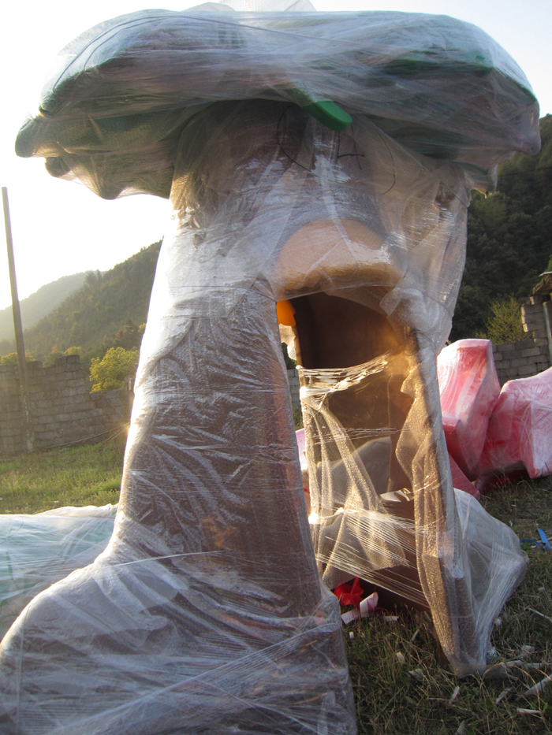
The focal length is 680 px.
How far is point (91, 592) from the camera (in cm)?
220.9
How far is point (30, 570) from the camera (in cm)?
270.7
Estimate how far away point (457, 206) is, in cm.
303.6
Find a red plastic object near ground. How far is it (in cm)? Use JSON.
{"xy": [467, 399], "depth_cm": 461.0}
